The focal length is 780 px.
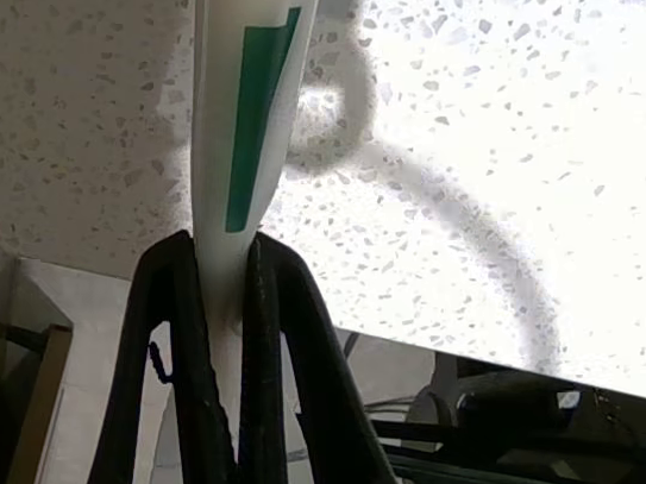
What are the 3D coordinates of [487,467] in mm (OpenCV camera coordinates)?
(76, 108, 389)

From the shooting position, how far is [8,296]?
1.249 m

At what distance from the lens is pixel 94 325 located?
1370 millimetres

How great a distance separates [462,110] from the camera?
0.246 m

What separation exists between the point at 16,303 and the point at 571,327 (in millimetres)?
1208

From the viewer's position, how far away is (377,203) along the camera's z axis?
0.863 feet

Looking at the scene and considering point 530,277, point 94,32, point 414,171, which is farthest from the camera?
point 530,277

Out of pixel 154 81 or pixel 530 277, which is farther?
pixel 530 277

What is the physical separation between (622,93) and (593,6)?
0.029 meters

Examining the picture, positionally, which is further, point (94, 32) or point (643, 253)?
point (643, 253)

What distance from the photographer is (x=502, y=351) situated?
0.305 meters

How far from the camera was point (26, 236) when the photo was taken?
0.850 feet

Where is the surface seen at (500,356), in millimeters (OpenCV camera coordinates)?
(64, 43, 307)

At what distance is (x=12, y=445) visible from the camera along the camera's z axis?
4.732 ft

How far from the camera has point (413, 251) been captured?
0.275m

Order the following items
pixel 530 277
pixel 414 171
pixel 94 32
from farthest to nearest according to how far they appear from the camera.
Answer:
pixel 530 277 > pixel 414 171 > pixel 94 32

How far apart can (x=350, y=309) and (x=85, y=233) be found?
0.324ft

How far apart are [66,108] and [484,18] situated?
0.122 m

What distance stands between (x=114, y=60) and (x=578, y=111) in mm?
136

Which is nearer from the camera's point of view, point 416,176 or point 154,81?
point 154,81

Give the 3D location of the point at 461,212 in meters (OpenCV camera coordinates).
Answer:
(0.043, -0.009, 0.268)

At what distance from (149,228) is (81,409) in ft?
3.985

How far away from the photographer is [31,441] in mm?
1150
